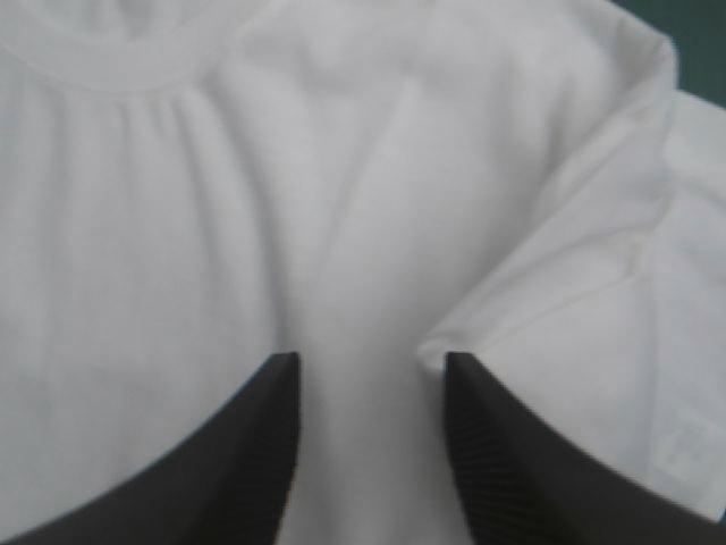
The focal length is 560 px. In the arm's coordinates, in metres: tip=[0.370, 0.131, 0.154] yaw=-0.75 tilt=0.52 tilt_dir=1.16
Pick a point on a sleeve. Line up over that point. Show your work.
Sleeve: pixel (560, 320)
Spot straight below the gripper: (400, 367)
Gap right in the picture ≈ 0.050 m
Gap up in the picture ≈ 0.017 m
Picture right, in the arm's axes = (cos(yaw), sin(yaw)) = (cos(-0.75), sin(-0.75)) = (0.732, -0.682)
Picture up, in the arm's axes = (-sin(yaw), cos(yaw)) = (0.682, 0.732)
Move = gap right · picture right + gap up · picture up = 0.050 · (0.732, -0.682) + 0.017 · (0.682, 0.732) = (0.048, -0.022) m
Target = tip + move = (0.370, 0.131) + (0.048, -0.022) = (0.418, 0.109) m
Length of the move = √(0.048² + (-0.022)²) = 0.053 m
Lined up already (within 0.02 m)? 0.053 ≥ 0.02, so no
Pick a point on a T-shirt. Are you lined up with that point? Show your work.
T-shirt: pixel (371, 187)
Spot straight below the gripper: (400, 367)
Gap right in the picture ≈ -0.011 m
Gap up in the picture ≈ 0.061 m
Picture right, in the arm's axes = (cos(yaw), sin(yaw)) = (cos(-0.75), sin(-0.75)) = (0.732, -0.682)
Picture up, in the arm's axes = (-sin(yaw), cos(yaw)) = (0.682, 0.732)
Move = gap right · picture right + gap up · picture up = -0.011 · (0.732, -0.682) + 0.061 · (0.682, 0.732) = (0.034, 0.052) m
Target = tip + move = (0.370, 0.131) + (0.034, 0.052) = (0.404, 0.183) m
Length of the move = √(0.034² + 0.052²) = 0.062 m
Lined up (within 0.02 m)? 0.062 ≥ 0.02, so no
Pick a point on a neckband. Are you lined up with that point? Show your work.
Neckband: pixel (144, 63)
Spot straight below the gripper: (400, 367)
Gap right in the picture ≈ -0.101 m
Gap up in the picture ≈ 0.113 m
Picture right, in the arm's axes = (cos(yaw), sin(yaw)) = (cos(-0.75), sin(-0.75)) = (0.732, -0.682)
Picture up, in the arm's axes = (-sin(yaw), cos(yaw)) = (0.682, 0.732)
Move = gap right · picture right + gap up · picture up = -0.101 · (0.732, -0.682) + 0.113 · (0.682, 0.732) = (0.003, 0.152) m
Target = tip + move = (0.370, 0.131) + (0.003, 0.152) = (0.373, 0.283) m
Length of the move = √(0.003² + 0.152²) = 0.152 m
Lined up (within 0.02 m)? 0.152 ≥ 0.02, so no
